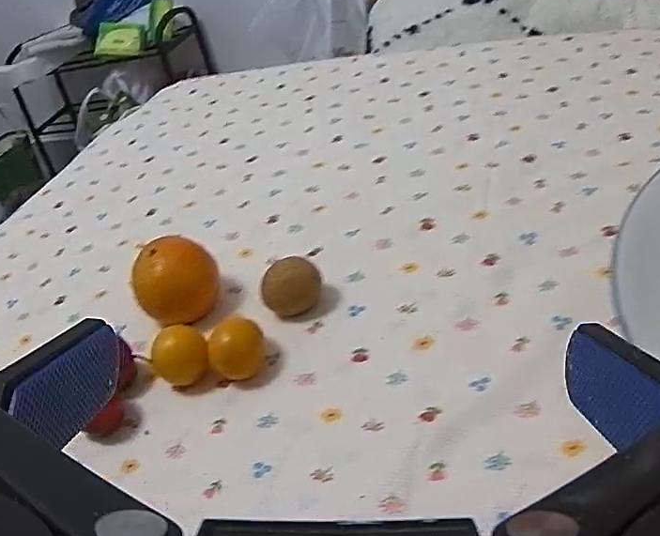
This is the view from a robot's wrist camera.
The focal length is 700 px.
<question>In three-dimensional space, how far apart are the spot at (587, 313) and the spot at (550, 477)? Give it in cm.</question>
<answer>7.6 centimetres</answer>
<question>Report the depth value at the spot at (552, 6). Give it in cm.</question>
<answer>69.5 centimetres</answer>
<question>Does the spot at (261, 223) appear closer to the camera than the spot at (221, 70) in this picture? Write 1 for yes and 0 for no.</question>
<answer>1</answer>
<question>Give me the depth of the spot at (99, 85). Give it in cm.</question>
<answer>205.6 centimetres</answer>
